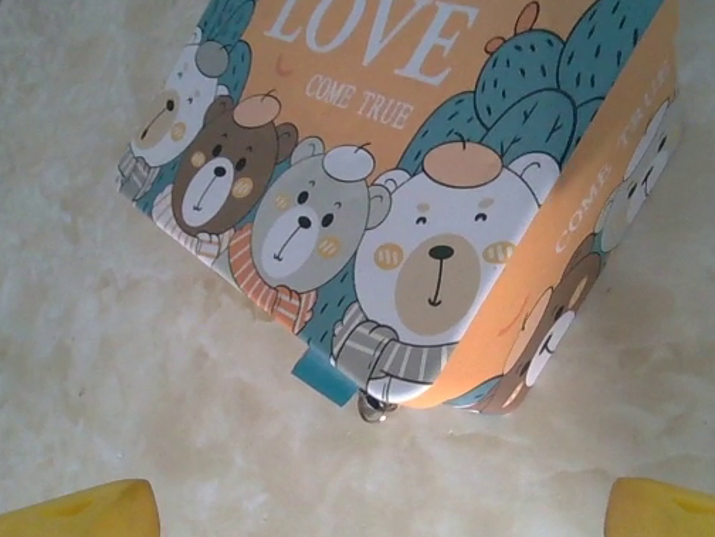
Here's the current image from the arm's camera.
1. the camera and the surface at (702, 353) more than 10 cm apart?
yes
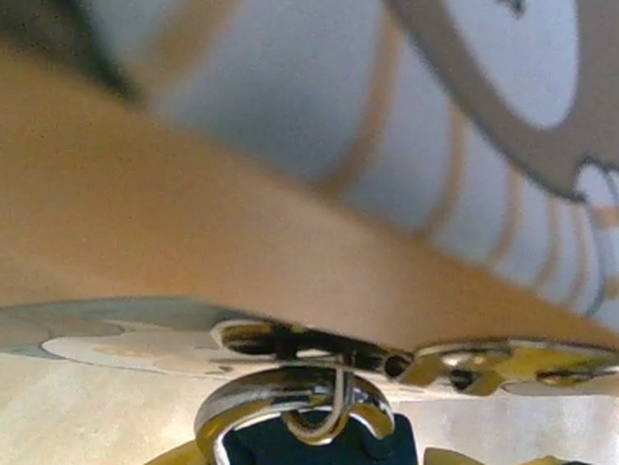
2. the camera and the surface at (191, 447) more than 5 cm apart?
yes
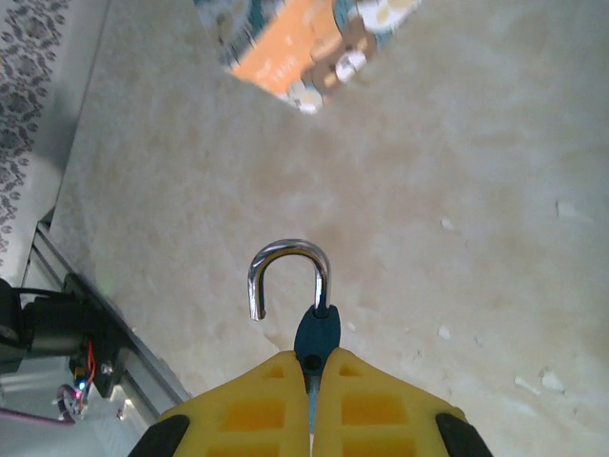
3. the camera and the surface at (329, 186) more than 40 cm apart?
no
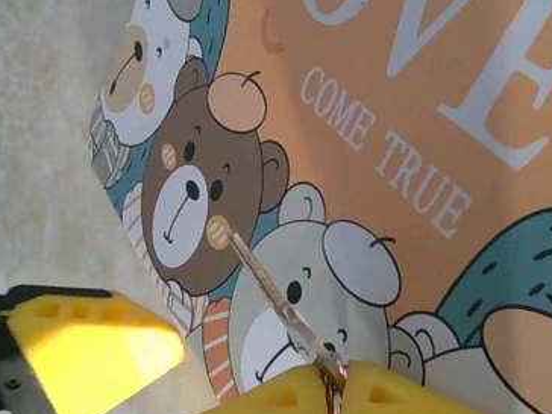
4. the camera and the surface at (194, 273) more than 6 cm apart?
yes
